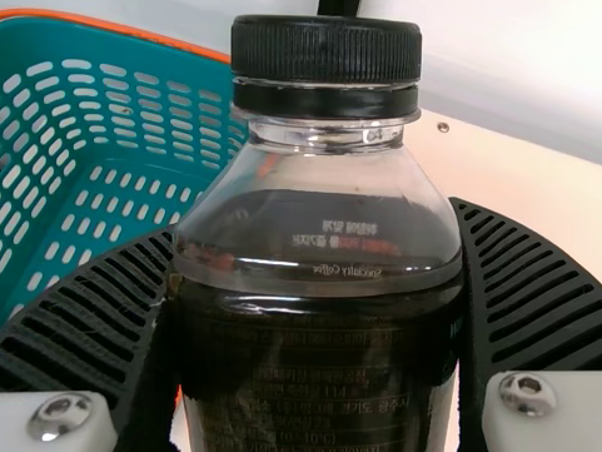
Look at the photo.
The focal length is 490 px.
### What size is the black cap located at <302, 51> along its longest edge? I need it in cm. Just the number.
3.7

### Determine the physical width of the black cap located at <302, 51>. I need it in cm. Just the number.
1.7

### Checking: how far is the bottle located at <312, 311> from my camera right now? I need it in cm. Just the number.
8.3

### Estimate how far the bottle located at <312, 311> lies from the black cap located at <302, 51> in the physical scene. I need it in cm. Just the number.
4.6

